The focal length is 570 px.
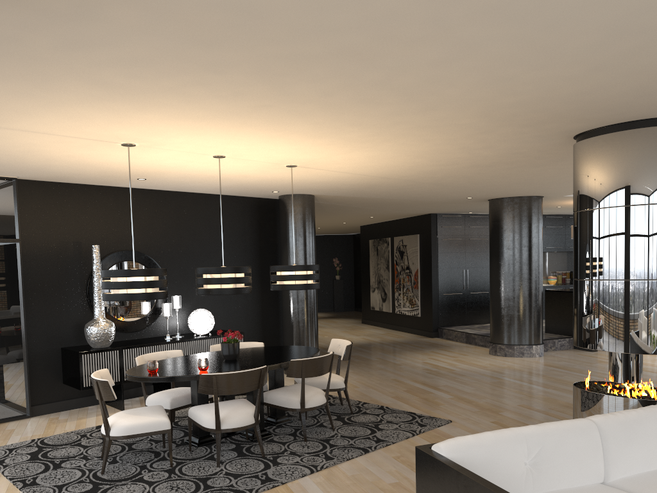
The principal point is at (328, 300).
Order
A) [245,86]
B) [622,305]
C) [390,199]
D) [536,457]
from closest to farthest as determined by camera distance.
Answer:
[536,457] < [245,86] < [622,305] < [390,199]

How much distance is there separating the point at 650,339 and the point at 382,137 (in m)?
2.71

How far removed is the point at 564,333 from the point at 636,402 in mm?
6441

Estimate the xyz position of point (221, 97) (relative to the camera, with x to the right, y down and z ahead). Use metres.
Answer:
(-0.67, -1.28, 3.57)

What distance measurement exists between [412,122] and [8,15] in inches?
110

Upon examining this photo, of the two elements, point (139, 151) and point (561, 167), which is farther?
point (561, 167)

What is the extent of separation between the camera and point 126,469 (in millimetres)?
4717

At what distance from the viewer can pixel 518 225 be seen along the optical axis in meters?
9.58

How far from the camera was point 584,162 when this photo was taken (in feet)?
15.7

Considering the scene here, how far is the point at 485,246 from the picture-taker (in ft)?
42.2

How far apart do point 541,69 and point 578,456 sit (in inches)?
83.6

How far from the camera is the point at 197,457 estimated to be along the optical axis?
16.3 ft

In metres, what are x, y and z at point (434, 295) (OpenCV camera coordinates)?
(2.32, -0.11, 12.46)

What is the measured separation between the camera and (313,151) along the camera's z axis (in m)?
5.33

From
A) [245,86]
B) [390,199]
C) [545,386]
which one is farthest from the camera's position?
[390,199]

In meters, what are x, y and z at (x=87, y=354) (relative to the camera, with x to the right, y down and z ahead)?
(-2.73, 0.61, 6.41)

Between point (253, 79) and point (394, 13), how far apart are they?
1078 mm

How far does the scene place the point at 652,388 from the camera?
183 inches

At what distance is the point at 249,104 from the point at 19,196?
13.2 ft

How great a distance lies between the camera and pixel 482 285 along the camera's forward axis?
12.9m

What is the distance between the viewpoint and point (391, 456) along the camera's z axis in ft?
16.1

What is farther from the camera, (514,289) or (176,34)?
(514,289)

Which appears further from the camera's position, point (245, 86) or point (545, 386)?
point (545, 386)
